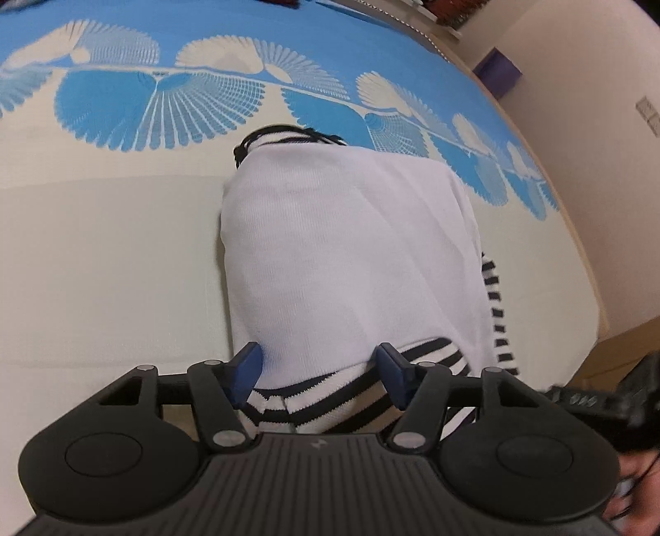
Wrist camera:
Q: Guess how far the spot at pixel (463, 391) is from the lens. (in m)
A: I'd say 0.084 m.
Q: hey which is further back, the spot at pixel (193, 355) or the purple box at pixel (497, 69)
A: The purple box at pixel (497, 69) is further away.
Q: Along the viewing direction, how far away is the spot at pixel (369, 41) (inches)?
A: Close to 22.9 in.
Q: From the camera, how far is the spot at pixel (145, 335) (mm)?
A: I'd estimate 135 mm.
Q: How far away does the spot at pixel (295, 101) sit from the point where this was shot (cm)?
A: The camera is 29.8 cm from the spot at pixel (295, 101).
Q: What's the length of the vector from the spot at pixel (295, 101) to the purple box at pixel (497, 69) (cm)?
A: Close to 137.3 cm.
